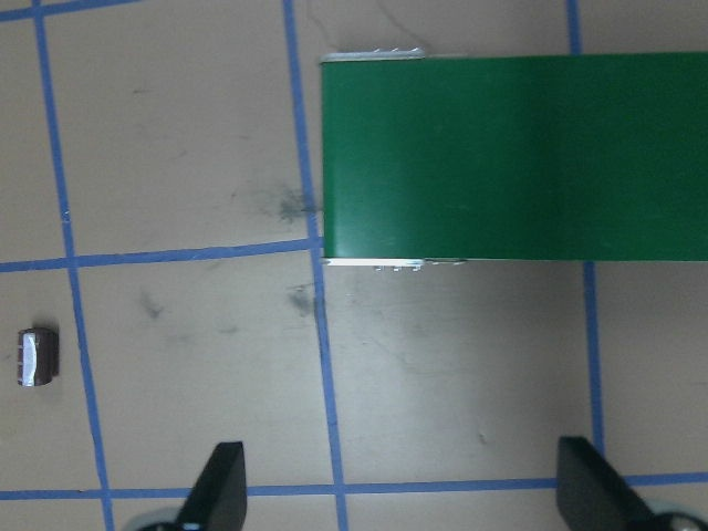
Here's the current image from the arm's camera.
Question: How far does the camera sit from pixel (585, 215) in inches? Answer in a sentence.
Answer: Pixel (585, 215) is at a depth of 15.0 inches.

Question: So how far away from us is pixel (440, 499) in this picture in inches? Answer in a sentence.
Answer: Looking through the camera, pixel (440, 499) is about 19.1 inches away.

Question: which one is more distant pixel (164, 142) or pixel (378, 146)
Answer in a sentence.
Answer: Of pixel (164, 142) and pixel (378, 146), the one with the larger depth is pixel (164, 142).

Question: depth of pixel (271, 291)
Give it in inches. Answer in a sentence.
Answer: Pixel (271, 291) is at a depth of 19.0 inches.

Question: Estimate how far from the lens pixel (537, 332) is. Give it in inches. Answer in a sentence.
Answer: Pixel (537, 332) appears at a camera distance of 18.1 inches.

